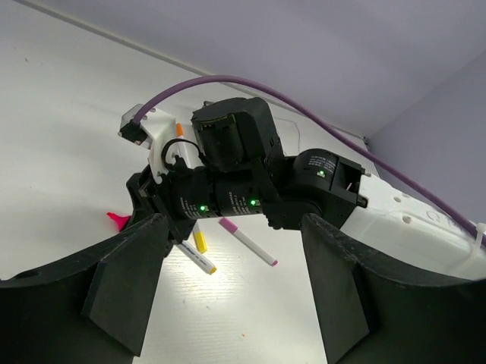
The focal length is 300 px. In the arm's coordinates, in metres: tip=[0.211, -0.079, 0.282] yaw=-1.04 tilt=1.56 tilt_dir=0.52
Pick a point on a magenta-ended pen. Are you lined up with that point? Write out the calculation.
Magenta-ended pen: pixel (225, 223)
Going straight down, the gripper lands at: (113, 331)
Offset right in the image ≈ 0.134 m
Offset up in the image ≈ 0.181 m
Image right, in the arm's axes = (cos(yaw), sin(yaw)) = (cos(-1.04), sin(-1.04)) = (0.506, -0.862)
Image up, in the arm's axes = (-sin(yaw), cos(yaw)) = (0.862, 0.506)
Move = offset right × image right + offset up × image up = 0.134 × (0.506, -0.862) + 0.181 × (0.862, 0.506) = (0.224, -0.024) m
Target = tip + move = (0.211, -0.079) + (0.224, -0.024) = (0.435, -0.103) m
Length of the move = √(0.224² + (-0.024)²) = 0.225 m
Lined up (within 0.02 m)? 0.225 ≥ 0.02, so no
